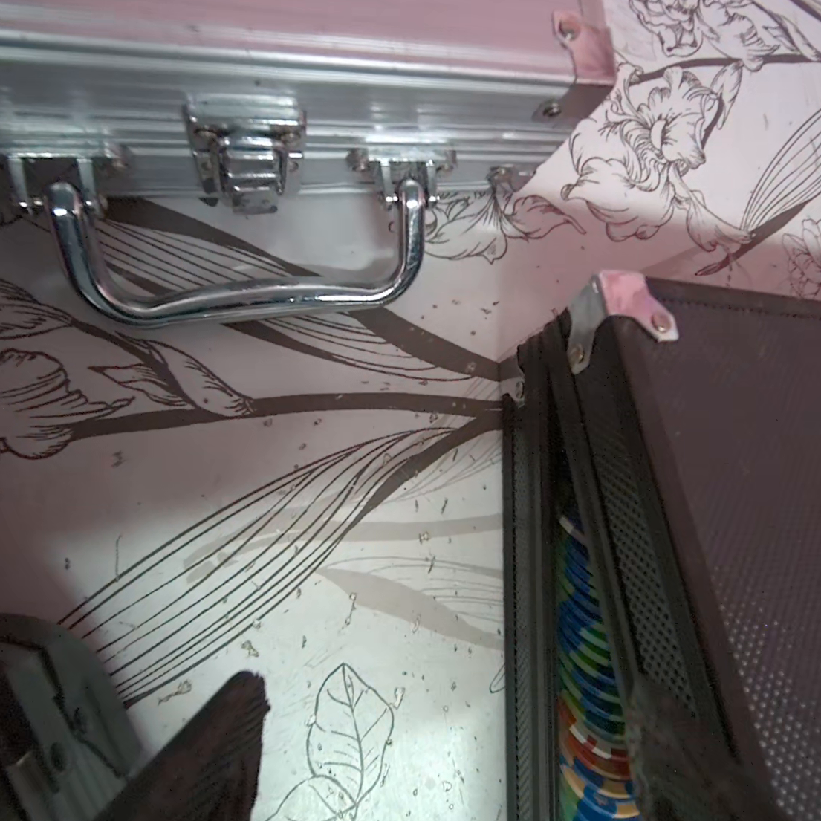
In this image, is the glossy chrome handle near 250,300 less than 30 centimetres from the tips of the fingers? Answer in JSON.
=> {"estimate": true}
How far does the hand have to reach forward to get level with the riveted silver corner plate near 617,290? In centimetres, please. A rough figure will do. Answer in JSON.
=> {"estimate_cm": 8}
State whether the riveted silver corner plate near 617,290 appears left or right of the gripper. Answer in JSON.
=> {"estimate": "right"}
